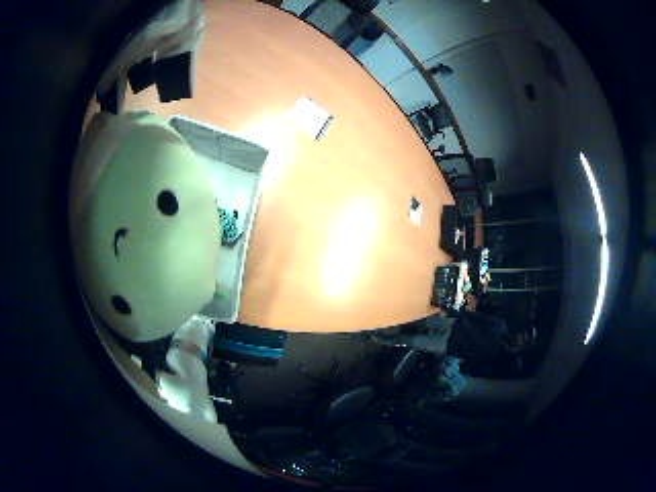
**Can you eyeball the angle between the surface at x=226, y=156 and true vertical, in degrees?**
3 degrees.

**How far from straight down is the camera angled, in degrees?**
32 degrees.

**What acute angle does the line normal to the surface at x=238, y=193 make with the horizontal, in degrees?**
89 degrees.

